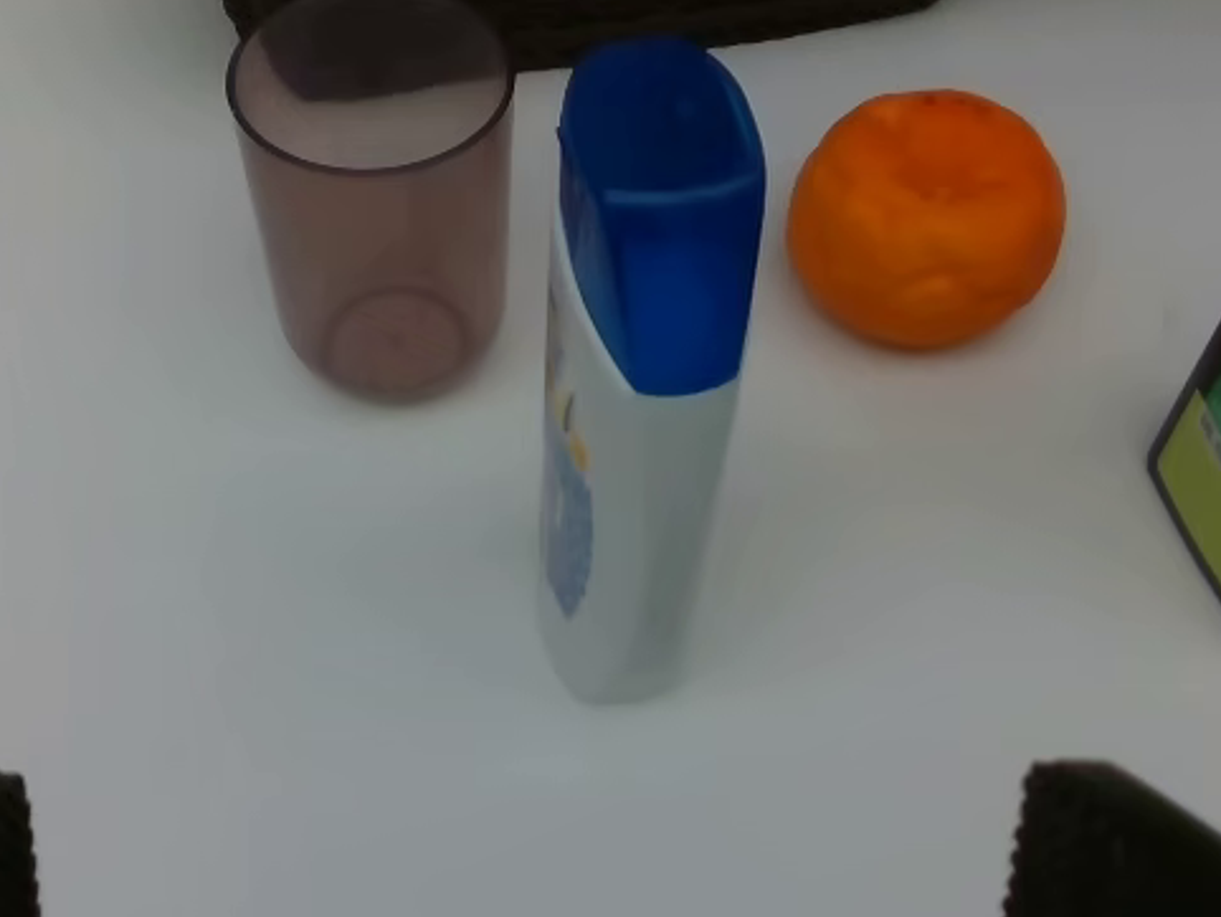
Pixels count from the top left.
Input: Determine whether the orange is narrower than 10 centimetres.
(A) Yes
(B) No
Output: (A)
